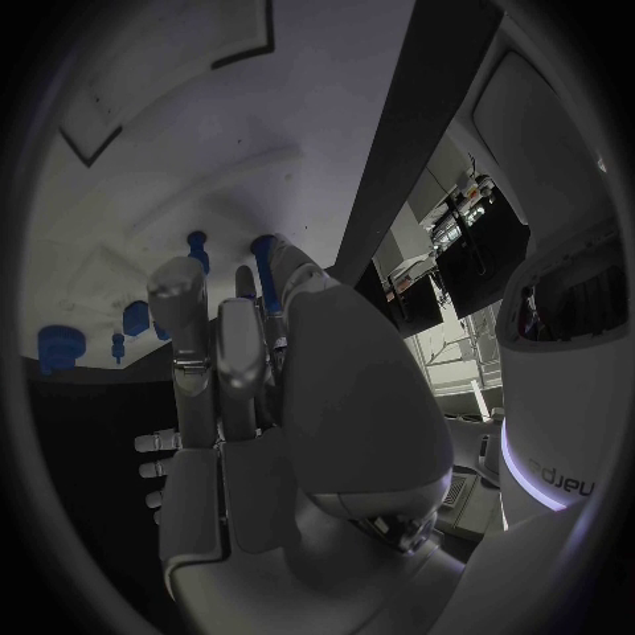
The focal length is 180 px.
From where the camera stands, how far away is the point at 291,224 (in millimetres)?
128

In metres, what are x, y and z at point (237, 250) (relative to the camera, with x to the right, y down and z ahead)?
(-0.056, -0.039, 0.122)

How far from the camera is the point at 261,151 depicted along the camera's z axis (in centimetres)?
7.2

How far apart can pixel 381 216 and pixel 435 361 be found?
4.168m

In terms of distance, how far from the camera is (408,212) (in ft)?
4.446

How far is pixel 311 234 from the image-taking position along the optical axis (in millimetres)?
158

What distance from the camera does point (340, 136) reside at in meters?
0.082

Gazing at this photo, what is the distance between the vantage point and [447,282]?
37.95 inches

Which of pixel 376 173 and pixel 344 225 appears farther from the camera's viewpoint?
pixel 344 225

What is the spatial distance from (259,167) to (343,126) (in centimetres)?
5.0

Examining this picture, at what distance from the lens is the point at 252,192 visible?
0.283ft

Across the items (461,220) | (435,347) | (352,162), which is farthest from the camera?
(435,347)

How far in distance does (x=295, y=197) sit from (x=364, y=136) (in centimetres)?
5.5

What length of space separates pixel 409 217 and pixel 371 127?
1.635m

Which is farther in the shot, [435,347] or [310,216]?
[435,347]

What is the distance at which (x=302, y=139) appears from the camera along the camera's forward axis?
7.6 cm

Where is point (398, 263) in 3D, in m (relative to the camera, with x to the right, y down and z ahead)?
(0.688, -0.337, 1.311)

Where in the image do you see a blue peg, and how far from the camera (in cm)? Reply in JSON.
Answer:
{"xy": [263, 248], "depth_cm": 11.8}
